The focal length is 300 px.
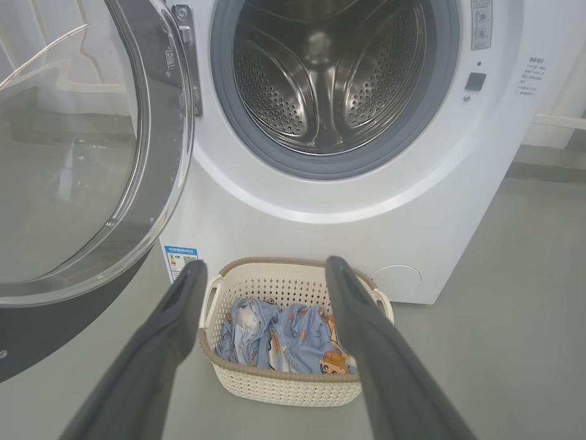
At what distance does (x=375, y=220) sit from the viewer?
21.30 inches

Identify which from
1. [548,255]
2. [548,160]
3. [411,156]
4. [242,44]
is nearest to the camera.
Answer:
[242,44]

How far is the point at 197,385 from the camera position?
0.512m

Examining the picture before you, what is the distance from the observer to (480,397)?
0.541m

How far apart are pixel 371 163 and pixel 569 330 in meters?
0.599

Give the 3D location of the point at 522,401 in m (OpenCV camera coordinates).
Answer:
(0.398, 0.315, 0.540)

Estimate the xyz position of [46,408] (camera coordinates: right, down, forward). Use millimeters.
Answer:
(-393, 303, 451)

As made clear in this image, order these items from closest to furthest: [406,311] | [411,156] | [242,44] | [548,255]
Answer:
1. [242,44]
2. [411,156]
3. [406,311]
4. [548,255]

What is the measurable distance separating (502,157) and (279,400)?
49.5 cm

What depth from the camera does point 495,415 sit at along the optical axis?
519 millimetres

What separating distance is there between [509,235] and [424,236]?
0.573 meters

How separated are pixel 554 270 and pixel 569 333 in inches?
8.88

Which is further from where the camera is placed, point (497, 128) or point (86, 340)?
point (86, 340)

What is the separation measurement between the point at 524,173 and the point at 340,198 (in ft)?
3.926

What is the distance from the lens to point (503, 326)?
0.668m

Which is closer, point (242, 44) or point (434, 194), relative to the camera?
point (242, 44)

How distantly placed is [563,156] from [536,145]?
126 millimetres

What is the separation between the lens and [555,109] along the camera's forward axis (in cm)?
131.5

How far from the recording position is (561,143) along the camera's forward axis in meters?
1.504

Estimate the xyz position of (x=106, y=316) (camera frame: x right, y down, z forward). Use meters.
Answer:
(-0.378, 0.197, 0.592)

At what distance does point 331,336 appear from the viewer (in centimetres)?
52.6

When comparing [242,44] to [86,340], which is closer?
[242,44]

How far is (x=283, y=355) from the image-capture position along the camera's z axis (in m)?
0.532
